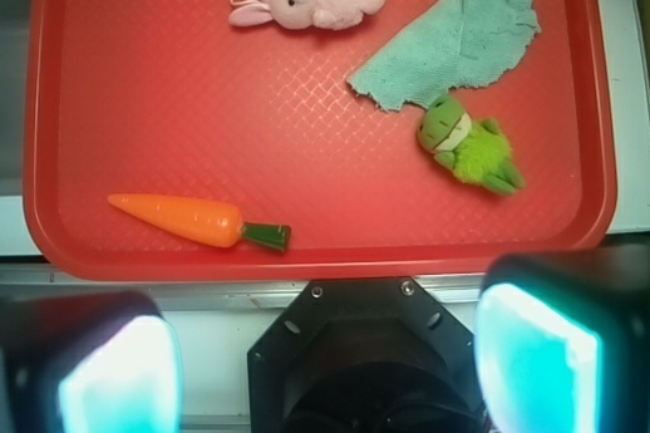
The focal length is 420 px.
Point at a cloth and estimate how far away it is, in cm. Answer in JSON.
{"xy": [466, 33], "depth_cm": 29.3}
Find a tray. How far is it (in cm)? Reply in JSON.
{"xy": [64, 89], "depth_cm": 29.1}
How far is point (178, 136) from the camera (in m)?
0.290
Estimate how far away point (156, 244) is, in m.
0.283
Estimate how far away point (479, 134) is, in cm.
26.9
